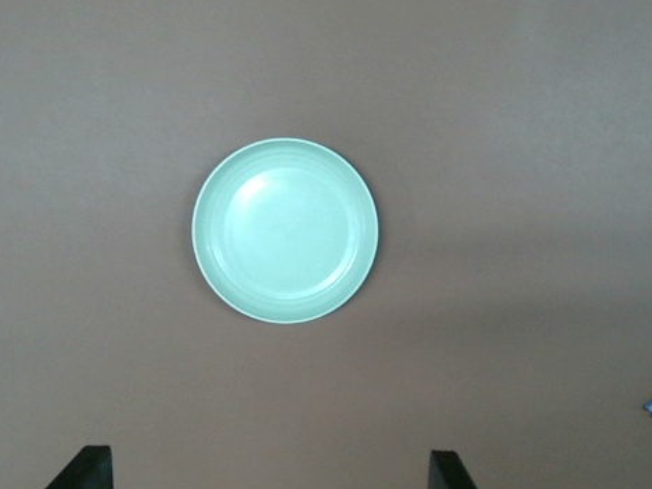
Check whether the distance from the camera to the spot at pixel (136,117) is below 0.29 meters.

No

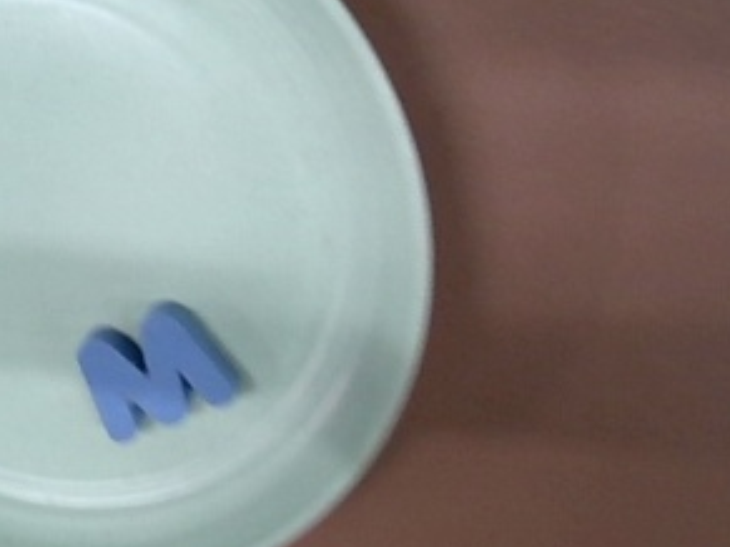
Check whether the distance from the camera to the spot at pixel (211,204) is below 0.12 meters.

No

